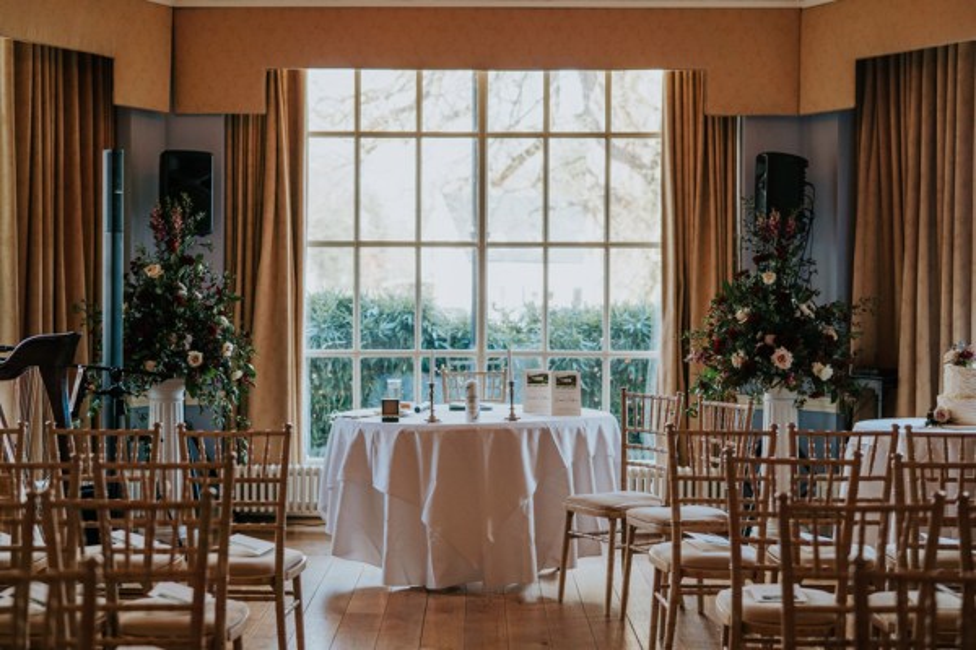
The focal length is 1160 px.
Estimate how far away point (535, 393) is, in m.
6.719
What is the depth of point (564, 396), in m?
6.641
